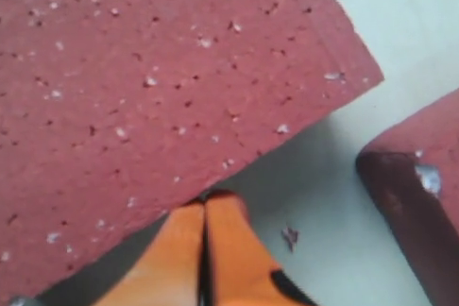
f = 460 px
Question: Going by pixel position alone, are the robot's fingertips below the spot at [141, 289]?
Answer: no

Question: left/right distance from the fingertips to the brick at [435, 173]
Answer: right by 5.6 centimetres

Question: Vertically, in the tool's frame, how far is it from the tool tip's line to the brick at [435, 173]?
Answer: up by 1.5 centimetres

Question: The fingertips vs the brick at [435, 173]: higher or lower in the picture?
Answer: lower

